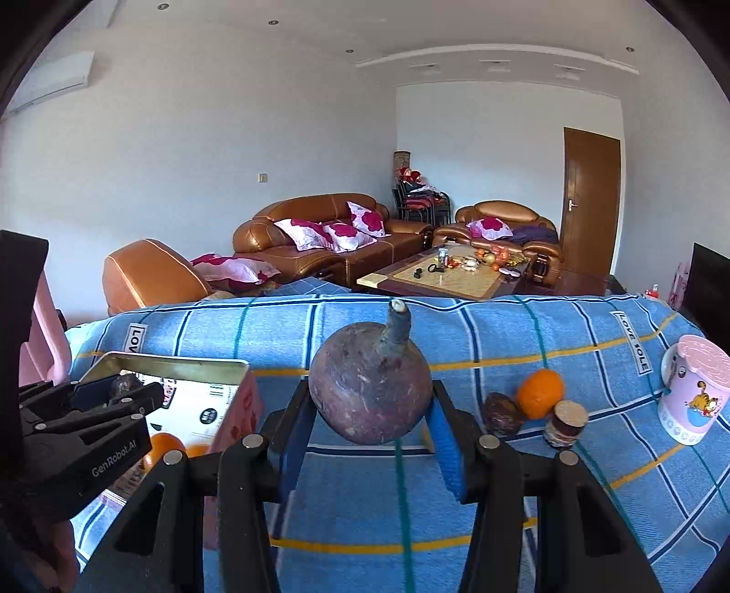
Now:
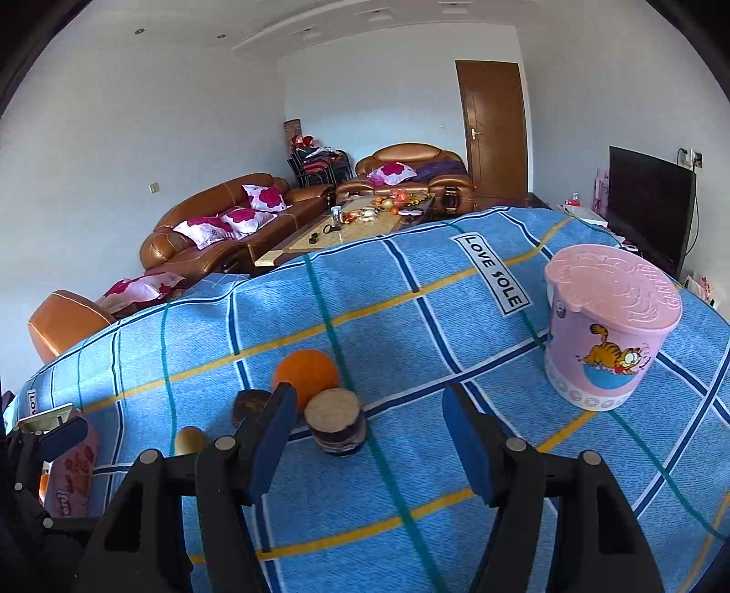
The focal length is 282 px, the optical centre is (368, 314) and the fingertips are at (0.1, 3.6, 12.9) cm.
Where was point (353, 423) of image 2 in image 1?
[585, 423]
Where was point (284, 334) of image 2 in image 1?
[513, 355]
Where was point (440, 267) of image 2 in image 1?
[608, 332]
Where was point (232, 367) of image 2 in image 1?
[468, 372]
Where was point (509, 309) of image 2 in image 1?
[641, 371]
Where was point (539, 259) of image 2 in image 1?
[657, 341]
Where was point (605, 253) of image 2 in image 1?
[703, 343]
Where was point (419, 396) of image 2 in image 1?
[598, 417]
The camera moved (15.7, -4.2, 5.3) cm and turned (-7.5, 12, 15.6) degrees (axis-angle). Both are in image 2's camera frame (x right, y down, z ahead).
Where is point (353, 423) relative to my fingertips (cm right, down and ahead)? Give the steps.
Match in image 1: (585, 423)
Lens distortion: too large to triangulate
Depth ~ 14.7 cm
Right of the camera ~ -0.8 cm
Down from the camera ~ 6.0 cm
From the fingertips = (right, down, depth) - fingertips = (-0.8, 6.0, 14.7) - (0.1, 3.6, 12.9) = (-0.9, 2.4, 1.8) cm
Between the fingers? no
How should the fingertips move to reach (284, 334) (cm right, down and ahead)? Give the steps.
Match in image 1: (513, 355)
Lens distortion: too large to triangulate
Depth ~ 21.9 cm
Right of the camera ~ -6.7 cm
Down from the camera ~ 1.6 cm
From the fingertips = (right, down, depth) - fingertips = (-6.7, 1.6, 21.9) - (0.1, 3.6, 12.9) = (-6.8, -2.0, 9.0) cm
Between the fingers? no
